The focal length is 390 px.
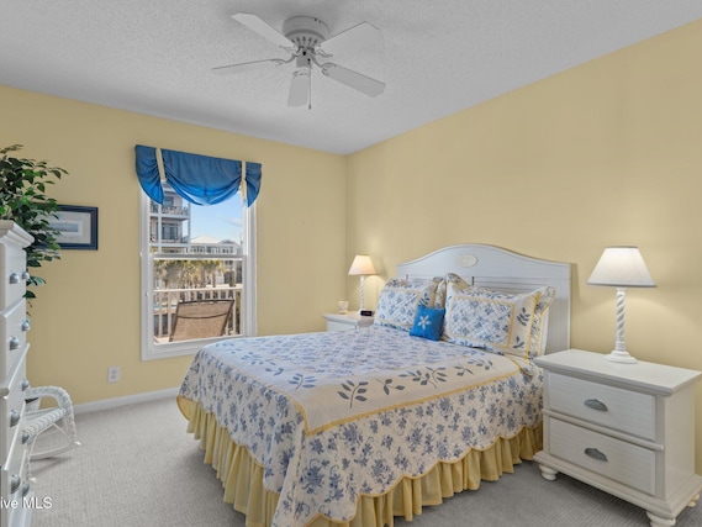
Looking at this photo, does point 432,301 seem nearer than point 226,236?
Yes

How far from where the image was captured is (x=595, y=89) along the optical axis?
280cm

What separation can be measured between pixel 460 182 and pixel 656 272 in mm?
1708

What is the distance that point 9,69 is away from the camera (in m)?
2.75

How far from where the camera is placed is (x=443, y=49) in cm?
260

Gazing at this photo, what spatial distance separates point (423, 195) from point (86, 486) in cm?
357

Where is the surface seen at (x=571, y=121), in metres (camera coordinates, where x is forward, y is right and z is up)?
(2.93, 1.60, 1.03)

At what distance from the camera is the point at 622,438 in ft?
6.95

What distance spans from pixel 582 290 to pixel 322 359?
191 centimetres

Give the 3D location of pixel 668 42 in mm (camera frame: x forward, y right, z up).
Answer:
(2477, 1919, 1340)

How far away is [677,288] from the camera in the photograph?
2433 mm

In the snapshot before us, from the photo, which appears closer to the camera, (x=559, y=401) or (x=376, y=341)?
(x=559, y=401)

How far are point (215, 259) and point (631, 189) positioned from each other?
3.61 m

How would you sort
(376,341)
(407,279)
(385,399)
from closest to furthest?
(385,399) → (376,341) → (407,279)

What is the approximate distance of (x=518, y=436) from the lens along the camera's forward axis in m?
2.60

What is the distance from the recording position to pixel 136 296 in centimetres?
361

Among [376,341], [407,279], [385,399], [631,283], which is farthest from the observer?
[407,279]

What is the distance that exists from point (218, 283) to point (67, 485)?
2239 mm

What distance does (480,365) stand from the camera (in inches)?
96.5

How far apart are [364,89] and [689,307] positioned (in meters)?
2.33

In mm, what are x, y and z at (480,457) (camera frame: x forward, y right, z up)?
(2368, 763, -1147)

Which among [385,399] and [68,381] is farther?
[68,381]

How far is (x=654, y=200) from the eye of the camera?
253cm
